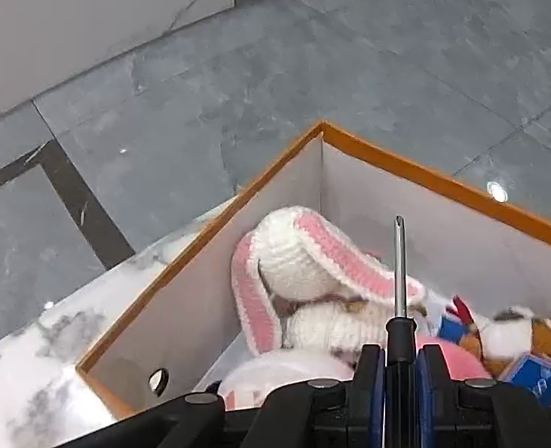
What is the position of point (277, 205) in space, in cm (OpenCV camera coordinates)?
(0.1, -1.1, 32.7)

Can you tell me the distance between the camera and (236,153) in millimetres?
1019

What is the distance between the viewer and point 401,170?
0.333 m

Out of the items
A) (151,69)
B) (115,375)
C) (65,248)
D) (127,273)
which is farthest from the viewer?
(151,69)

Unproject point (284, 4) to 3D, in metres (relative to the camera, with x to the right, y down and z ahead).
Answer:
(0.004, -0.561, 1.377)

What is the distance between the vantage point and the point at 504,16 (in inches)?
51.70

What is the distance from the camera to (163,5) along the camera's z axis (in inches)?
48.92

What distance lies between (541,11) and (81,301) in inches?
56.03

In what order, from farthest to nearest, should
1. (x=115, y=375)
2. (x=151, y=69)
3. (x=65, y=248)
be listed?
(x=151, y=69), (x=65, y=248), (x=115, y=375)

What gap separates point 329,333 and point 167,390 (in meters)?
0.096

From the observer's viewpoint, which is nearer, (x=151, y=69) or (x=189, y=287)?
(x=189, y=287)

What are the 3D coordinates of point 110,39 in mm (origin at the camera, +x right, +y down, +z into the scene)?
(-393, -415, 1212)

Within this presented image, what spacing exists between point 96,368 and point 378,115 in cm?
91.9

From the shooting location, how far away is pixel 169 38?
1.302 m

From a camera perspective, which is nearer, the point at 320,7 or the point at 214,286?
the point at 214,286

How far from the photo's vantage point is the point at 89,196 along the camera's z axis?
0.981m

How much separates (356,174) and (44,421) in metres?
0.261

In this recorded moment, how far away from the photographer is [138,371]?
27.2 centimetres

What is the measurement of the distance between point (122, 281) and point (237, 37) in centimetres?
103.3

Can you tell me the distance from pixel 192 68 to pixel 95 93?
0.222 meters

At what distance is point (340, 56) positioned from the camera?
1208mm

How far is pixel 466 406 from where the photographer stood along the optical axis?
0.095 metres

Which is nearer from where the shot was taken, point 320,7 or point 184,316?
point 184,316
